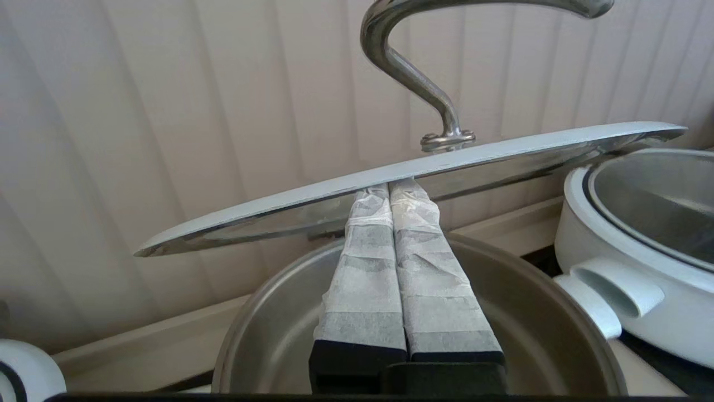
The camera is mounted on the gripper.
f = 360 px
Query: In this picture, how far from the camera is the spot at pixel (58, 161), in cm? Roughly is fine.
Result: 36 centimeters.
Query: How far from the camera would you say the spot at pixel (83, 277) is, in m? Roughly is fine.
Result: 0.42 meters.
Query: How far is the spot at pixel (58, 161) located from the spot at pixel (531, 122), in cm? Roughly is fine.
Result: 60 centimeters.
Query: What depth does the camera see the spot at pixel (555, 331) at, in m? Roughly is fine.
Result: 0.34 meters.
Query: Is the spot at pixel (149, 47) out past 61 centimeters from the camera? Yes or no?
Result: No.
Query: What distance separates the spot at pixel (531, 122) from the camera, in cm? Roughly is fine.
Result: 55 centimeters.
